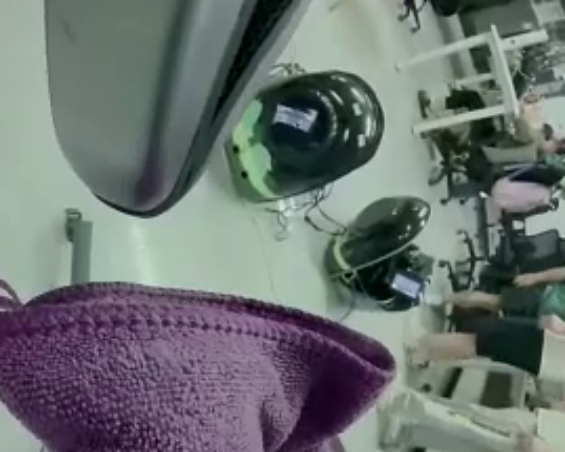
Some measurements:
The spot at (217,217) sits 92.2 cm from the camera.
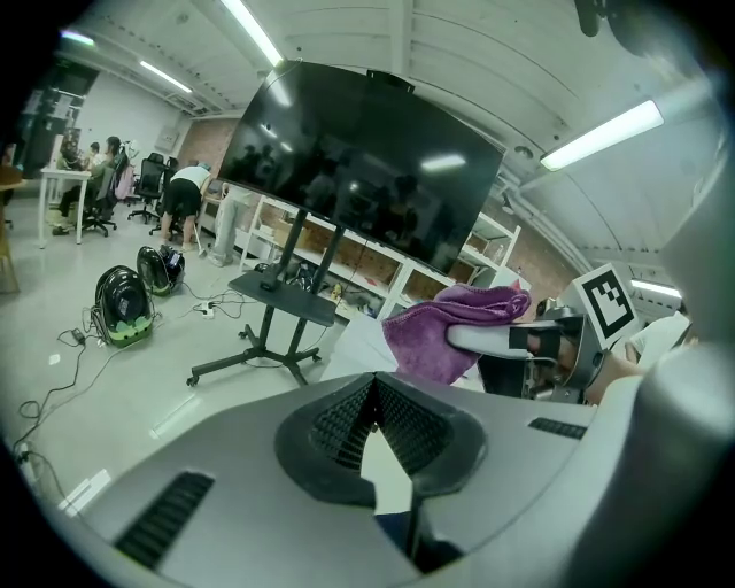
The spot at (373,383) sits 9.9 cm from the camera.
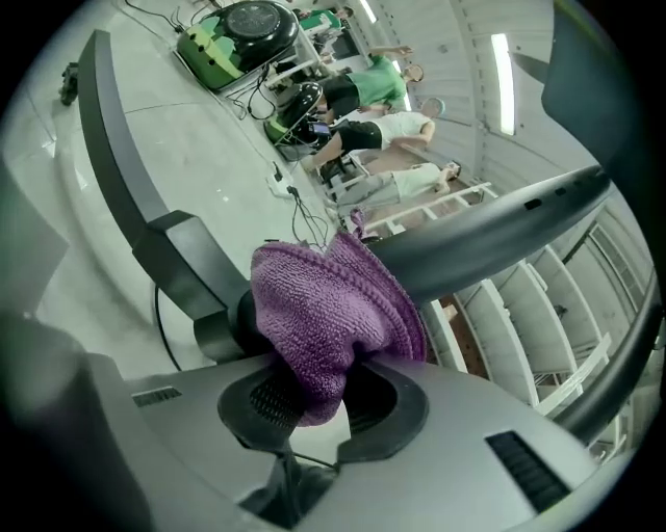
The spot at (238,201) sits 37.7 cm from the camera.
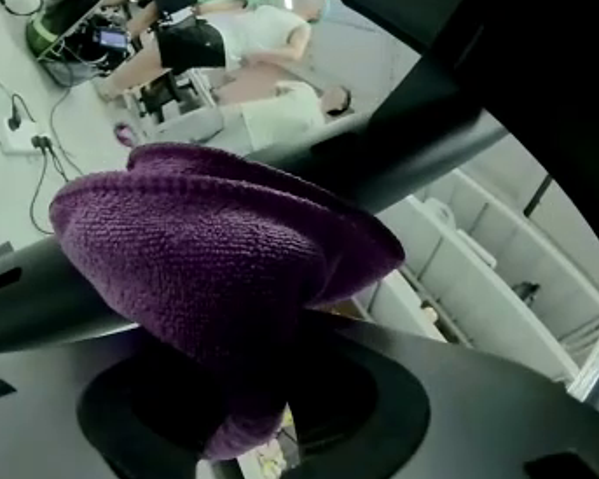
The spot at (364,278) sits 11.5 cm from the camera.
